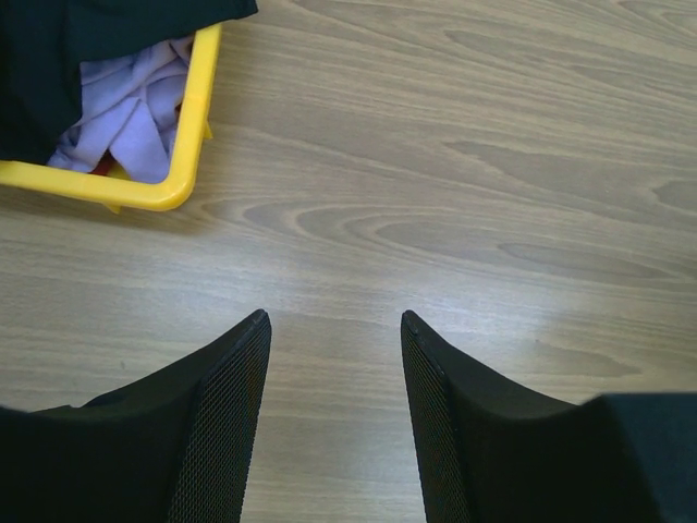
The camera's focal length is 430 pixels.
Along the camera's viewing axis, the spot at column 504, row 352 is 313 mm out.
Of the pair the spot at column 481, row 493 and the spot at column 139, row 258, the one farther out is the spot at column 139, row 258.
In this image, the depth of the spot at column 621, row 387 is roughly 327 mm.
